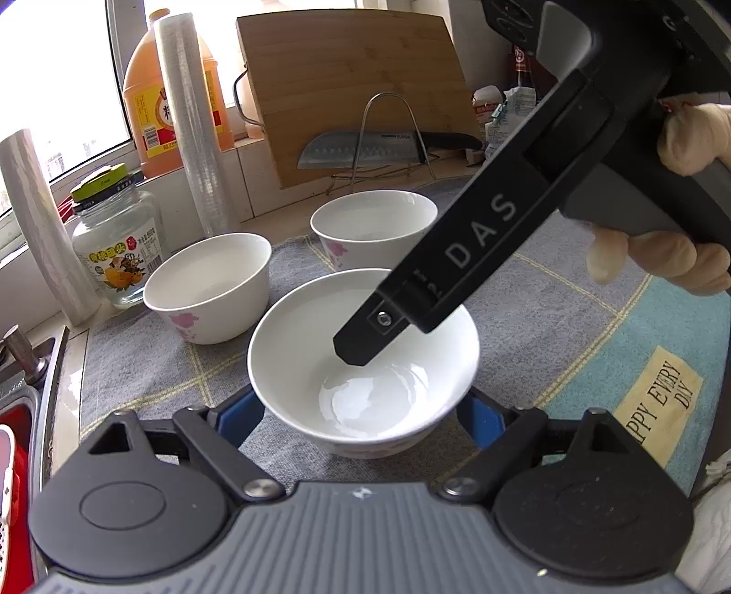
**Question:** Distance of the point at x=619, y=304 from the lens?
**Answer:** 9.3 in

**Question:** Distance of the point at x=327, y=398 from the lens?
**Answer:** 6.6 in

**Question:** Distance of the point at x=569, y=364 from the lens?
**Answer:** 7.9 in

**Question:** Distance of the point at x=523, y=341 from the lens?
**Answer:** 8.8 in

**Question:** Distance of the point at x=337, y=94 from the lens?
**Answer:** 15.0 in

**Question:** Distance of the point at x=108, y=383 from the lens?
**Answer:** 8.9 in

